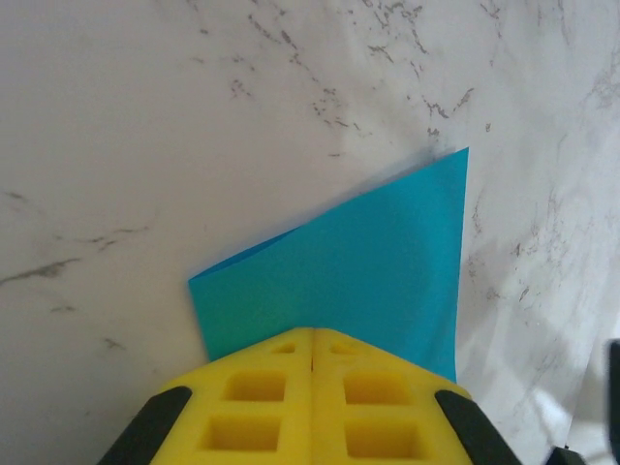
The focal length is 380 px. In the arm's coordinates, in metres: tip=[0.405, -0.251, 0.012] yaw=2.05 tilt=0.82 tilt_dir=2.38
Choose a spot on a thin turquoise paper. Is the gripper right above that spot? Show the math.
Thin turquoise paper: pixel (366, 271)
Going straight down, the gripper lands at: (309, 347)
Gap right in the image ≈ 0.018 m
Gap up in the image ≈ 0.015 m
Image right, in the arm's axes = (cos(yaw), sin(yaw)) = (cos(2.05), sin(2.05)) = (-0.461, 0.887)
Image up, in the arm's axes = (-sin(yaw), cos(yaw)) = (-0.887, -0.461)
Move = gap right × image right + gap up × image up = 0.018 × (-0.461, 0.887) + 0.015 × (-0.887, -0.461) = (-0.022, 0.009) m
New position = tip + move = (0.405, -0.251) + (-0.022, 0.009) = (0.383, -0.242) m
Length of the move = √((-0.022)² + 0.009²) = 0.024 m
Lined up (within 0.02 m)? 0.024 ≥ 0.02, so no
